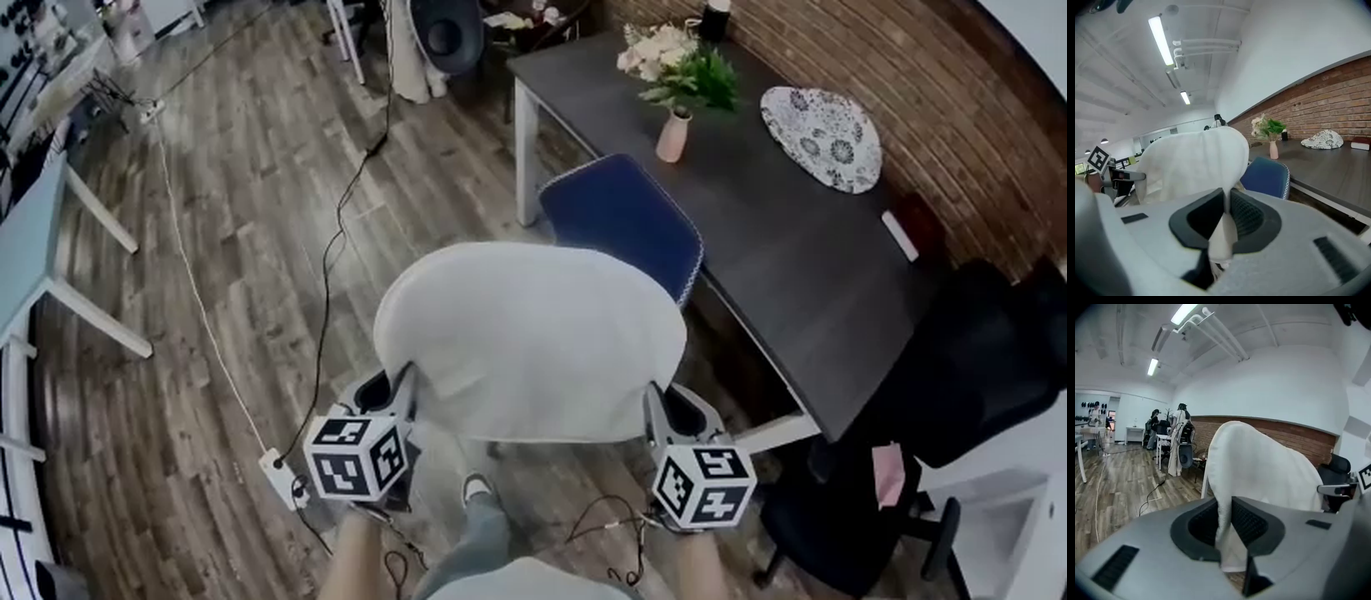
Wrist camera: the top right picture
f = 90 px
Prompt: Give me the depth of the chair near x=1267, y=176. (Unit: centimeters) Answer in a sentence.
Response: Measured from the camera, the chair near x=1267, y=176 is 42.1 centimeters away.

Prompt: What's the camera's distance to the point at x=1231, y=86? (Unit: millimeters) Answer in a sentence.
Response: The distance between the lens and the point at x=1231, y=86 is 2133 millimeters.

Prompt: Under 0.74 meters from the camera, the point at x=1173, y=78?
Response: nope

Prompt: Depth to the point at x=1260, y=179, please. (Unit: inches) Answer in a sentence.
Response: The distance from the camera to the point at x=1260, y=179 is 18.8 inches.

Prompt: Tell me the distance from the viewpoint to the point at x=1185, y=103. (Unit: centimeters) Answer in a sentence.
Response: The estimated depth of the point at x=1185, y=103 from the camera is 449.2 centimeters.

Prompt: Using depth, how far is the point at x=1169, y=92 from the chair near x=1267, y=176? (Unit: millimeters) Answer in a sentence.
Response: Between the point at x=1169, y=92 and the chair near x=1267, y=176, the distance is 4675 millimeters.

